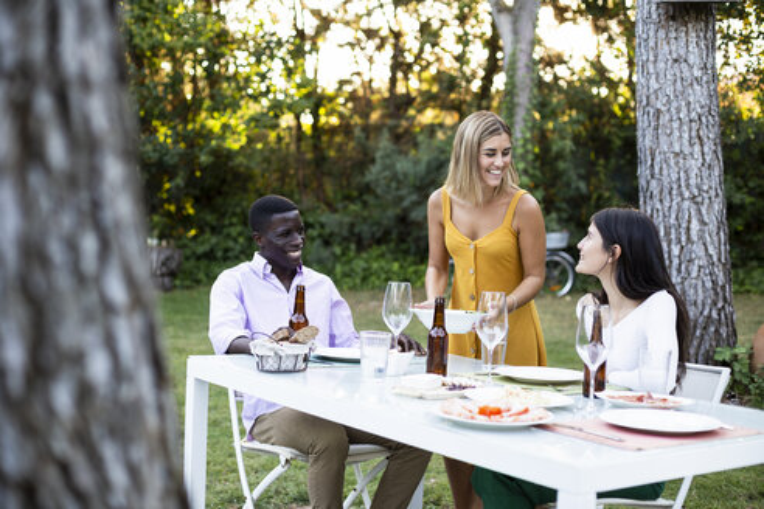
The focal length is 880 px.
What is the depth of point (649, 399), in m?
2.240
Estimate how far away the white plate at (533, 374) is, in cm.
261.9
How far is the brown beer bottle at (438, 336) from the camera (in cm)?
265.2
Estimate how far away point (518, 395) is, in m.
2.199
